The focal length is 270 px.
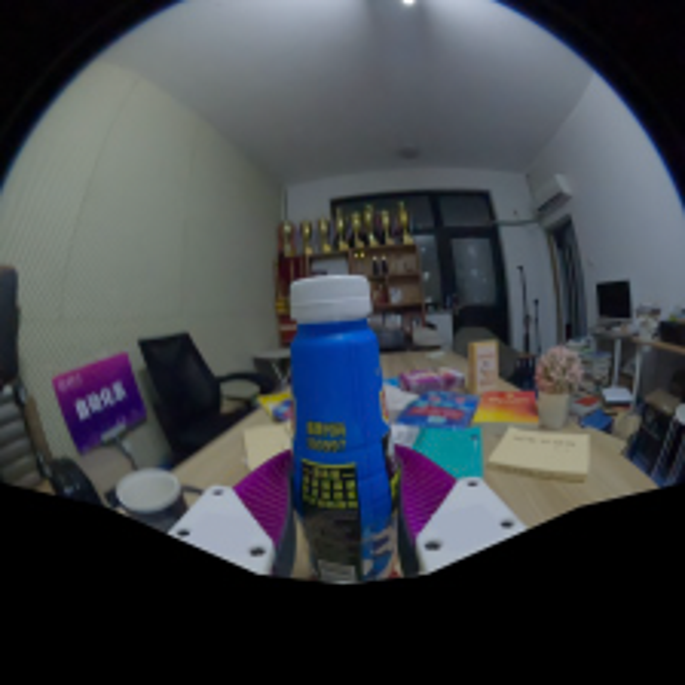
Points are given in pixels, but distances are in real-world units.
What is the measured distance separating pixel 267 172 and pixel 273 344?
7.233 feet

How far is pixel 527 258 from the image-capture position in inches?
114.98

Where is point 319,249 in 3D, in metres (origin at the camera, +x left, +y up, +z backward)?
(0.308, 1.146, -3.197)

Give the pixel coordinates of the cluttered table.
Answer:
[600,475]

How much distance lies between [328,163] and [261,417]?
3.253m

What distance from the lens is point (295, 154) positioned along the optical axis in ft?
8.231

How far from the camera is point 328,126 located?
2.057 metres

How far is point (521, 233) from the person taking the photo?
9.513ft

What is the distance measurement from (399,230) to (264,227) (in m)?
1.642

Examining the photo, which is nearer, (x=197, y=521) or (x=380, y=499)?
(x=197, y=521)

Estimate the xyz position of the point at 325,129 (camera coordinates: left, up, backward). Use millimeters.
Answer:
(192, 2185, -2108)

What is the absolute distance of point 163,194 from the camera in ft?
4.458

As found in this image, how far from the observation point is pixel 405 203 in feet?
10.427

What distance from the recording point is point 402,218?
3083 millimetres

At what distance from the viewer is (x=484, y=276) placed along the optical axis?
3.110 m

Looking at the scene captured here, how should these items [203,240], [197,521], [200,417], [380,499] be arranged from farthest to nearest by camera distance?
[203,240] > [200,417] > [380,499] > [197,521]

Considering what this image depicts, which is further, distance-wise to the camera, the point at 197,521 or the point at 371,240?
the point at 371,240

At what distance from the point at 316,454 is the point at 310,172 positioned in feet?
12.160
